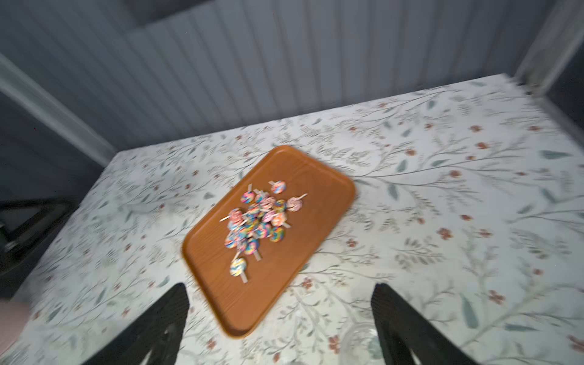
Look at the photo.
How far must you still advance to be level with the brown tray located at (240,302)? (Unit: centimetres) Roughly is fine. 14
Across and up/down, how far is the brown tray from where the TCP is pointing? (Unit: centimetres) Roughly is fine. left 7, then down 22
